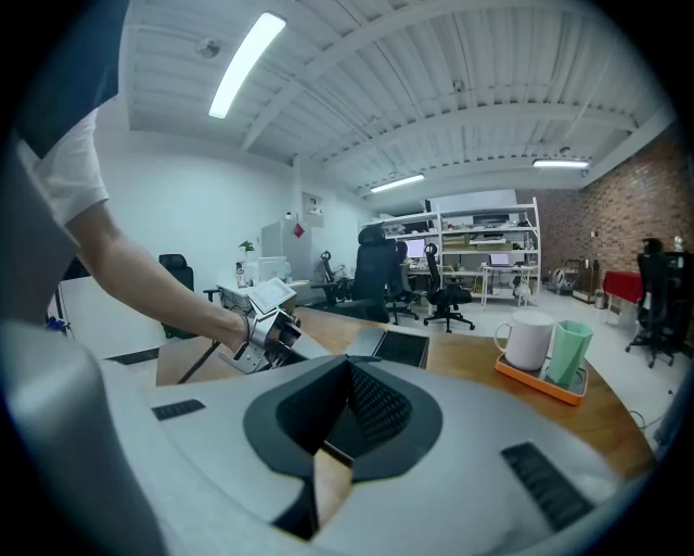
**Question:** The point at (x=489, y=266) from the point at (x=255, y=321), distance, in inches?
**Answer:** 130.0 inches

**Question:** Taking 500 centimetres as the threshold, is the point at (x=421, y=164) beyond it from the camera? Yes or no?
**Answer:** No

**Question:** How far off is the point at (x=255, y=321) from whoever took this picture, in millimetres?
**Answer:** 218 millimetres

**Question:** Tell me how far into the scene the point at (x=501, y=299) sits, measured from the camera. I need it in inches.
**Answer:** 102.1 inches

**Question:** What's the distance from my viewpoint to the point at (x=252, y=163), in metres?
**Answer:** 2.007 metres

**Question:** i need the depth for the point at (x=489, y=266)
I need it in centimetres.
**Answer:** 231.3 centimetres

